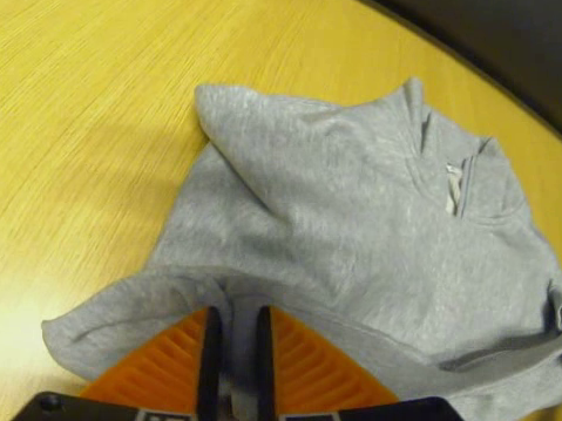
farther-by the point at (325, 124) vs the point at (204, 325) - 11.5 centimetres
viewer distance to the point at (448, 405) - 7.6 centimetres
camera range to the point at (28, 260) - 16.9 centimetres
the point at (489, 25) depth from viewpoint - 34.8 centimetres
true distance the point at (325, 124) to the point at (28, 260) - 20.6 centimetres
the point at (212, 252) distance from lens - 19.3 centimetres
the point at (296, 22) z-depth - 32.9 centimetres
